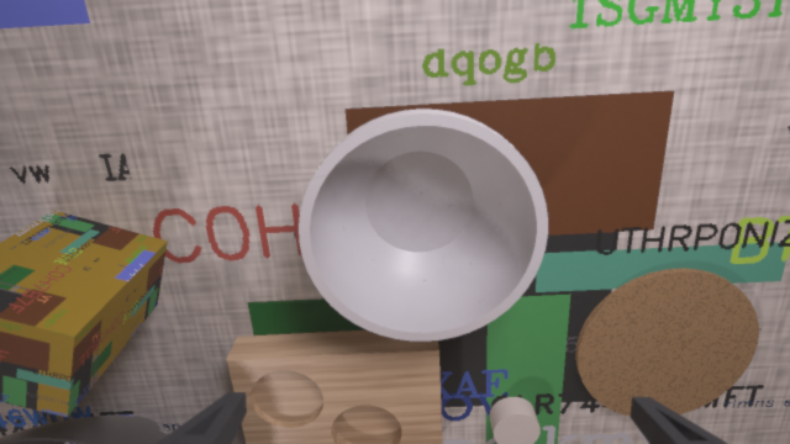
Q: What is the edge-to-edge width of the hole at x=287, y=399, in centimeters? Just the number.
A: 3.9
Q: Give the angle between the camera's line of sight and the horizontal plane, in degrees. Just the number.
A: 67
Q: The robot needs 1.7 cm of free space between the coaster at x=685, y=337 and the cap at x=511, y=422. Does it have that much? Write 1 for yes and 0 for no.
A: 1
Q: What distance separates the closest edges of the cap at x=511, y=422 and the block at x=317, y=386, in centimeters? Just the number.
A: 3.0
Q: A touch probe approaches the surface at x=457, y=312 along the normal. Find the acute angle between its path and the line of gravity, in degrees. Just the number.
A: 83
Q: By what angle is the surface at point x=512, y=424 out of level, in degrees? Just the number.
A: 0
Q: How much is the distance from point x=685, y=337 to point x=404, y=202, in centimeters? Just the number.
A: 17.3
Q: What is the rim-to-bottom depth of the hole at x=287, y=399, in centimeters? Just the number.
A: 0.5
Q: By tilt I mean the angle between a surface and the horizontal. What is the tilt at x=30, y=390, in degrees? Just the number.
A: 0
